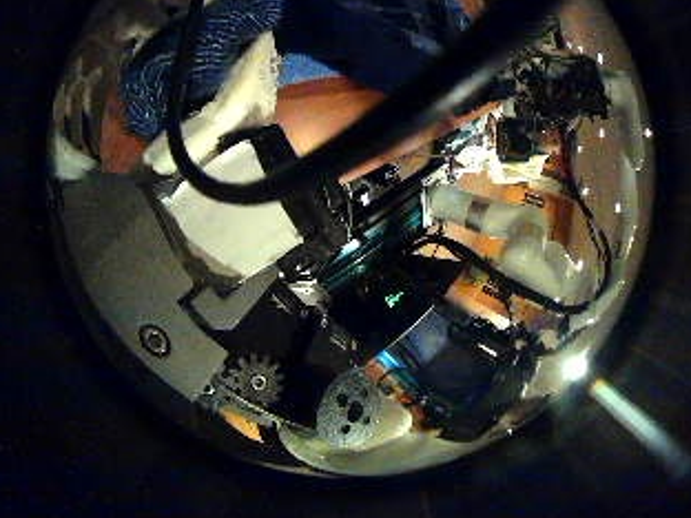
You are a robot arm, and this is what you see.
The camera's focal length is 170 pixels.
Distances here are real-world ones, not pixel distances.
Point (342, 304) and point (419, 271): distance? The distance is about 22.1 cm.
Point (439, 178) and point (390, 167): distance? The distance is about 15.9 cm.
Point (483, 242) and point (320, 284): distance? The distance is about 515.4 cm.
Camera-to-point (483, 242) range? 389.6 cm or so.
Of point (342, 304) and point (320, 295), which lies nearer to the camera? Going with point (320, 295).
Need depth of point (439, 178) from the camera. Roughly 38.9 cm.
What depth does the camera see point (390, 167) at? It's 35.1 cm away.
